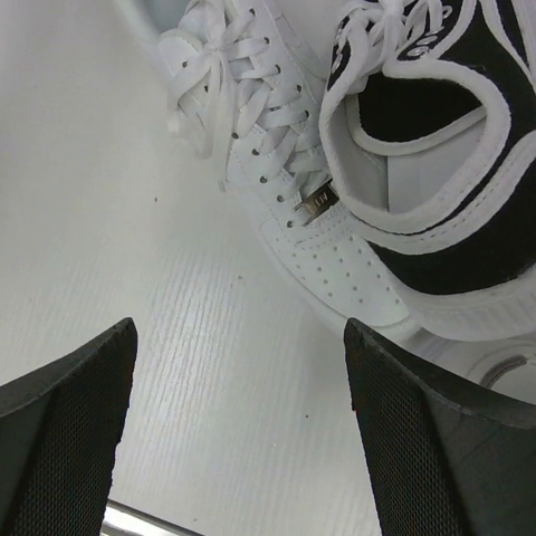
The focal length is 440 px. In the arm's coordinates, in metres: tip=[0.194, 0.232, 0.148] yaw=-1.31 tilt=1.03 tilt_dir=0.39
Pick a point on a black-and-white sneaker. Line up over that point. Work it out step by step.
Black-and-white sneaker: pixel (442, 144)
Spot straight below the gripper: (283, 331)
Error right in the picture ≈ 0.084 m
Error up in the picture ≈ 0.082 m
Picture right, in the arm's axes = (cos(yaw), sin(yaw)) = (cos(-1.31), sin(-1.31)) = (0.258, -0.966)
Picture up, in the arm's axes = (-sin(yaw), cos(yaw)) = (0.966, 0.258)
Move = error right × picture right + error up × picture up = 0.084 × (0.258, -0.966) + 0.082 × (0.966, 0.258) = (0.101, -0.060) m
New position = tip + move = (0.194, 0.232) + (0.101, -0.060) = (0.295, 0.172) m
Length of the move = √(0.101² + (-0.060)²) = 0.117 m
Already lined up (within 0.02 m)? 0.117 ≥ 0.02, so no
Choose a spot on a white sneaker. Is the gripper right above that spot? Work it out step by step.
White sneaker: pixel (237, 72)
Spot straight below the gripper: (283, 331)
Error right in the picture ≈ -0.008 m
Error up in the picture ≈ 0.120 m
Picture right, in the arm's axes = (cos(yaw), sin(yaw)) = (cos(-1.31), sin(-1.31)) = (0.258, -0.966)
Picture up, in the arm's axes = (-sin(yaw), cos(yaw)) = (0.966, 0.258)
Move = error right × picture right + error up × picture up = -0.008 × (0.258, -0.966) + 0.120 × (0.966, 0.258) = (0.114, 0.039) m
New position = tip + move = (0.194, 0.232) + (0.114, 0.039) = (0.308, 0.271) m
Length of the move = √(0.114² + 0.039²) = 0.120 m
Lined up (within 0.02 m)? 0.120 ≥ 0.02, so no
